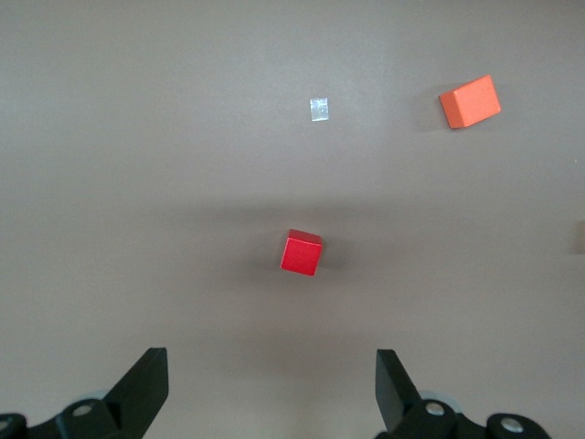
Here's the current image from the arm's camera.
1. Are the gripper fingertips closer than 60 cm to the red block seen at (303, 246)?
[A] No [B] Yes
B
